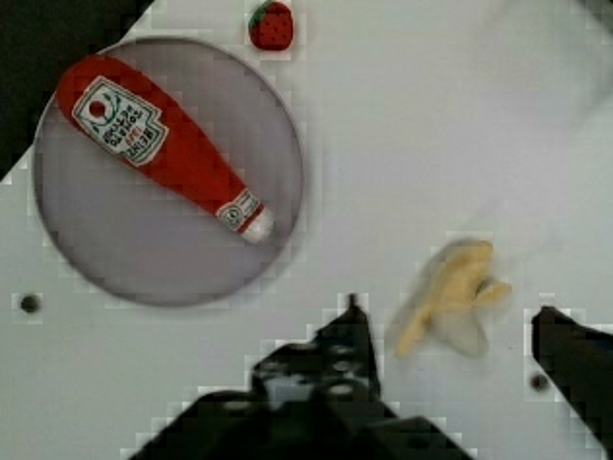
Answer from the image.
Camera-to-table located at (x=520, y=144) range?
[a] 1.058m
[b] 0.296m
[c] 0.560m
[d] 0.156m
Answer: [c] 0.560m
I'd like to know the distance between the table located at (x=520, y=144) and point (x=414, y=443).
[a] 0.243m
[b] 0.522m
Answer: [b] 0.522m
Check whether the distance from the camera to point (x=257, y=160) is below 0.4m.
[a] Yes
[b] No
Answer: [b] No
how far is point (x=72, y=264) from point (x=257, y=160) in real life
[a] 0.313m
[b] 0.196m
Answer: [b] 0.196m
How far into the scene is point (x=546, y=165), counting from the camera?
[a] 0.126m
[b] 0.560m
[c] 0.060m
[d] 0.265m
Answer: [b] 0.560m
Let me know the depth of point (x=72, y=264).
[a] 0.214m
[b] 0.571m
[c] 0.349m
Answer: [b] 0.571m
